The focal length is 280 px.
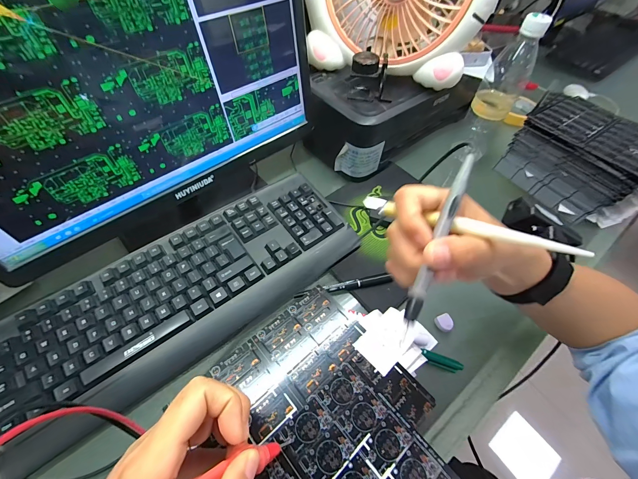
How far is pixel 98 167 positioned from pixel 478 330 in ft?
1.618

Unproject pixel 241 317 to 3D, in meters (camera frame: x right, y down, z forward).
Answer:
(-0.099, 0.099, 0.361)

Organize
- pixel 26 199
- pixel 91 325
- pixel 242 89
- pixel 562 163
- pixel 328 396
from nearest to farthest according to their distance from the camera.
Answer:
pixel 328 396, pixel 26 199, pixel 91 325, pixel 242 89, pixel 562 163

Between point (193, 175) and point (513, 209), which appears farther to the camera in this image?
point (193, 175)

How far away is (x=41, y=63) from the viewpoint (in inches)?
9.36

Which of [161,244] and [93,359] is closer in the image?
[93,359]

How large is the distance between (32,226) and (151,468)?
0.964 feet

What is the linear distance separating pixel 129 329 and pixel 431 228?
0.330m

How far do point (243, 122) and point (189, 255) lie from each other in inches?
7.63

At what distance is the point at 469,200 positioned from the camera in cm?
21.7

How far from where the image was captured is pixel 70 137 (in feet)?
0.905

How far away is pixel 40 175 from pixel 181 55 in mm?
184

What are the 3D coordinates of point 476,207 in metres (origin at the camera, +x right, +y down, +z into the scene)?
(0.121, -0.025, 0.218)

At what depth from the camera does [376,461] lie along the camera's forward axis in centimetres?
20.6

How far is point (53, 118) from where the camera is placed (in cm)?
26.1

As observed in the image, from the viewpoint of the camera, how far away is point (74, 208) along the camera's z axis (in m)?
0.310

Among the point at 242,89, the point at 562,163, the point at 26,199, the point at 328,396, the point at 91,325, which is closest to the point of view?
the point at 328,396

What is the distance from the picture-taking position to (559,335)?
12.82 inches

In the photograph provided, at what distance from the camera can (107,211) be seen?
1.095ft

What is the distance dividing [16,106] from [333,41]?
394 mm

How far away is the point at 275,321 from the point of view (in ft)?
0.890

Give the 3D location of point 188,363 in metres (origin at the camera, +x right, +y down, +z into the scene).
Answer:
(-0.151, 0.143, 0.328)

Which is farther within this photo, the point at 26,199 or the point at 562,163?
the point at 562,163
